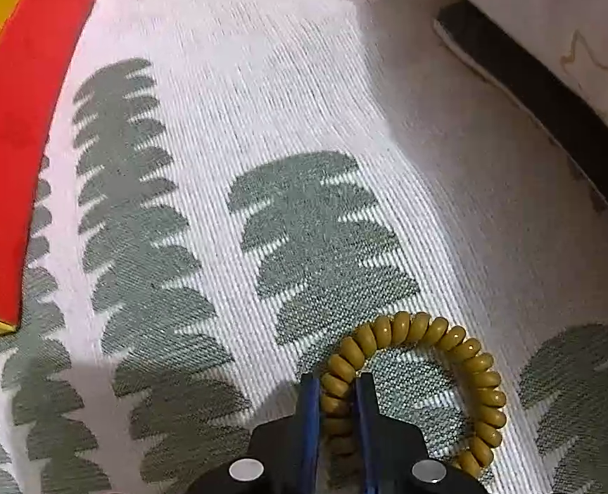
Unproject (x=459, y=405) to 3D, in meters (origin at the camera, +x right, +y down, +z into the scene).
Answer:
(0.047, 0.048, 0.121)

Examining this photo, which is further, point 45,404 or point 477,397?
point 45,404

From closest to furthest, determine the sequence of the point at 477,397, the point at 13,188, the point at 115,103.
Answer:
the point at 477,397 → the point at 13,188 → the point at 115,103

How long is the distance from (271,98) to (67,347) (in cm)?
13.0

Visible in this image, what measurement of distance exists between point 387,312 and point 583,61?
0.098 m

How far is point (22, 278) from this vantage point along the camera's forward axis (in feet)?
0.538

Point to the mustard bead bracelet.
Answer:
[433,376]

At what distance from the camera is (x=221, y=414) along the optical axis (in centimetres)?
13.2

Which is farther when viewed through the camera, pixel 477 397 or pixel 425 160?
pixel 425 160

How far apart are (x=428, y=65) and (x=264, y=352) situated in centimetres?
13.4

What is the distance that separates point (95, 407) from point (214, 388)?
51mm

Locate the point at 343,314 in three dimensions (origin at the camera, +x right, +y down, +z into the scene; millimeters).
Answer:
(12, 21, 135)

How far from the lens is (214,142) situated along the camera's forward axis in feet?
0.549

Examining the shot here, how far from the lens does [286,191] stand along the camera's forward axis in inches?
6.02

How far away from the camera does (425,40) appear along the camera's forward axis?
173 mm

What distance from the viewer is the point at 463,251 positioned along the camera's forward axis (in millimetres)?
138

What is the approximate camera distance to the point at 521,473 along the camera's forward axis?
0.108 meters

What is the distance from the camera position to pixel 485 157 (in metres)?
0.150
